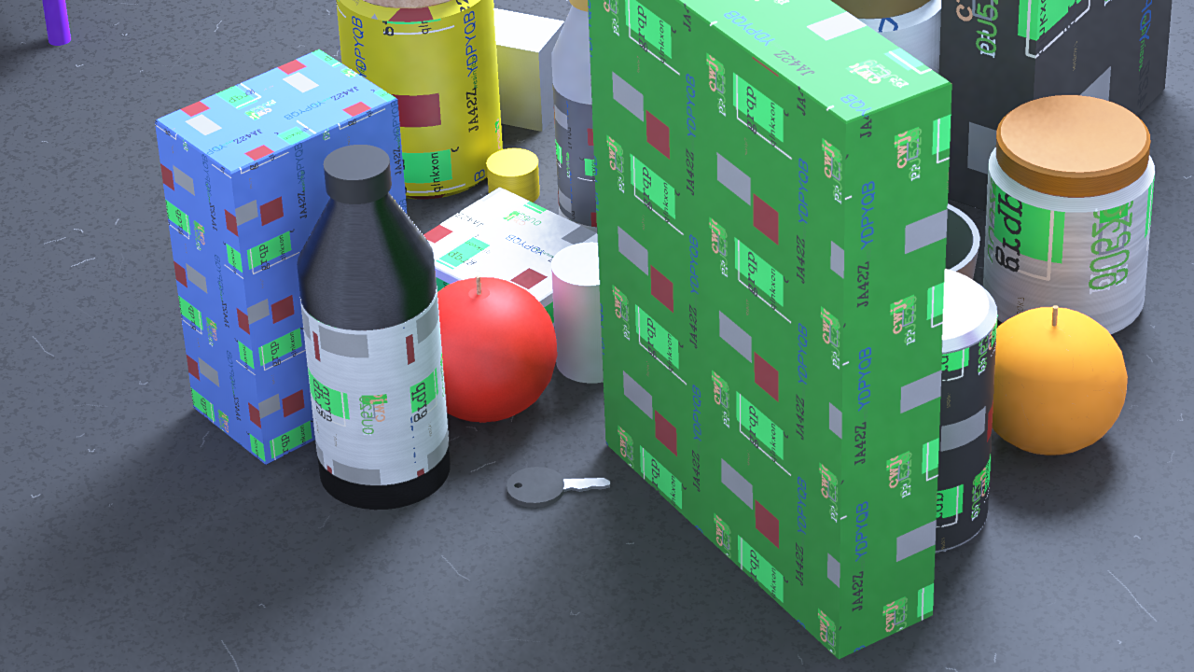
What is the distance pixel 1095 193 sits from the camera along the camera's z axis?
154.6 centimetres

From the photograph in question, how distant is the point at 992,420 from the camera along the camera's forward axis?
145.4 centimetres

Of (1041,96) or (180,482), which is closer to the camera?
(180,482)

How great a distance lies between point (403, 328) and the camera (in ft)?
4.777

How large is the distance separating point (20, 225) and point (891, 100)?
63.1cm

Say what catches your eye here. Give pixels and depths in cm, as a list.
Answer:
- box (259,233): 147.2 cm
- cylinder (514,173): 171.1 cm

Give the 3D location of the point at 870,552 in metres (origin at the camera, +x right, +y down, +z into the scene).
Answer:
(0.120, 0.094, 1.388)

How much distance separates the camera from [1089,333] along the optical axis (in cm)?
150.0

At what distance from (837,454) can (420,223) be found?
0.427 m

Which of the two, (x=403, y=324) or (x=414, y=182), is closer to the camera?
(x=403, y=324)

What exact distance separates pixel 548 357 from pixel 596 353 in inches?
1.67

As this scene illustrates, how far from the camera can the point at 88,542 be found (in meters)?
1.499

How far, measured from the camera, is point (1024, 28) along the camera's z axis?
5.327ft

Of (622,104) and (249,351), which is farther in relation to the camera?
(249,351)

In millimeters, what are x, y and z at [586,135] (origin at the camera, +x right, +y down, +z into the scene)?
(-6, -104, 1643)

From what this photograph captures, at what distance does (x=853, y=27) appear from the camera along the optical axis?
130.9 centimetres

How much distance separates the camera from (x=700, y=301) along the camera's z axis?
1.409 metres

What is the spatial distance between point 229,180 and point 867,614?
35.0cm
